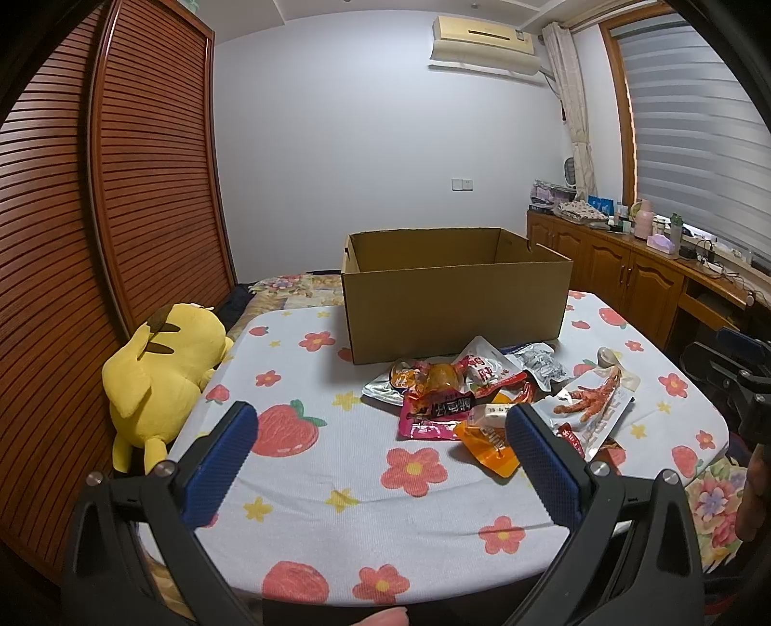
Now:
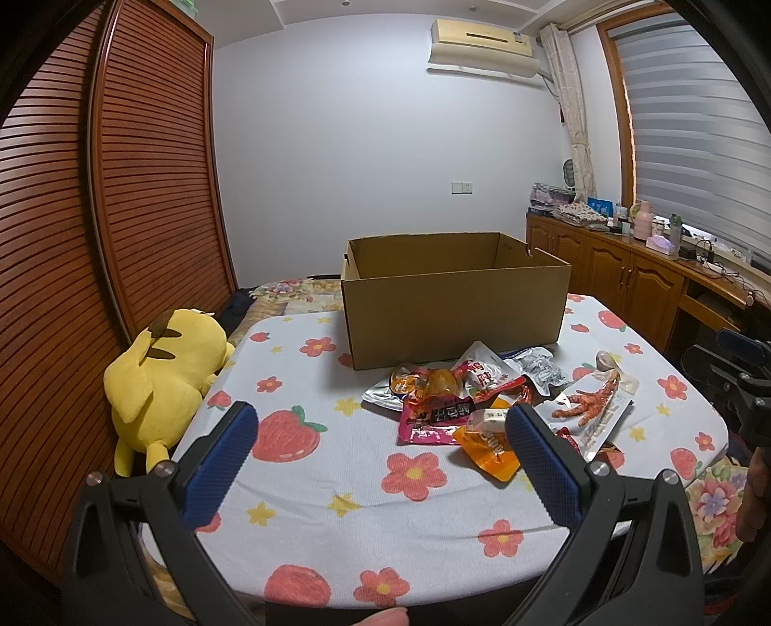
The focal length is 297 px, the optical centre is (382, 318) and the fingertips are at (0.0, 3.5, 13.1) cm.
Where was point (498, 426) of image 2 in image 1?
[500, 421]
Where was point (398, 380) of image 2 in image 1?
[398, 374]
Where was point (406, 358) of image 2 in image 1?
[406, 352]
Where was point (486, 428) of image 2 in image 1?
[487, 423]
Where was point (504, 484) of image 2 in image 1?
[505, 480]
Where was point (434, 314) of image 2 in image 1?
[434, 308]
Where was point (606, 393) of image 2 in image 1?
[607, 389]
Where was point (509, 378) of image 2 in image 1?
[510, 373]
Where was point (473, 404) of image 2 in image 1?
[474, 399]
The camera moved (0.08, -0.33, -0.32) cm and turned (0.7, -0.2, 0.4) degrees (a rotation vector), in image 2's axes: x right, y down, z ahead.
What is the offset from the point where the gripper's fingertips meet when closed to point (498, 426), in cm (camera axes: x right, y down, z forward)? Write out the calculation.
Match in image 1: (500, 421)
Lens distortion: too large to triangulate
Depth ≈ 22.7 cm
Right of the camera ≈ 9.9 cm
Down from the camera ≈ 9.1 cm
From the fingertips = (right, down, depth) - fingertips = (9.9, 9.1, 22.7) - (0.0, 3.5, 13.1) = (9.9, 5.6, 9.6) cm
Would the fingertips close on that exact spot? no
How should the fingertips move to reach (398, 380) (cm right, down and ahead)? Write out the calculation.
Match in image 1: (398, 374)
Lens distortion: small
Without the rotation = (398, 374) rotated by (-0.7, 0.2, -0.4) degrees = (399, 378)
Shift in y = 378 - 380 = -2 px, too small to triangulate
Depth ≈ 32.8 cm
Right of the camera = (x - centre x) * depth / focal length = (398 - 382) * 32.8 / 297 = 1.8 cm
Down from the camera = (y - centre y) * depth / focal length = (380 - 318) * 32.8 / 297 = 6.8 cm
From the fingertips = (right, down, depth) - fingertips = (1.8, 6.8, 32.8) - (0.0, 3.5, 13.1) = (1.8, 3.3, 19.7) cm
Would the fingertips close on that exact spot? no
